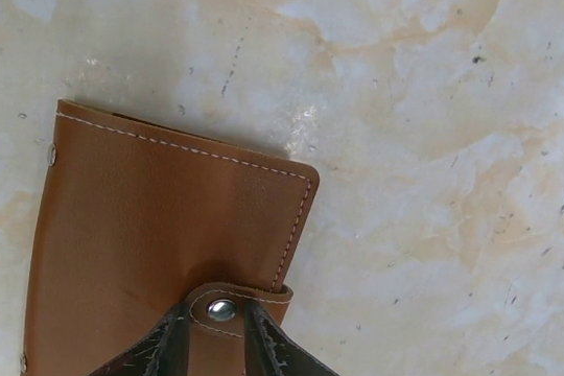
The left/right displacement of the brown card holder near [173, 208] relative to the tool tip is 0.5 in left.
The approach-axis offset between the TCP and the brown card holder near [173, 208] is 0.8 in.
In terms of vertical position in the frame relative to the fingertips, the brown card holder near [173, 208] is further up.
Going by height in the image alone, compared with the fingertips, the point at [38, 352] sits lower.
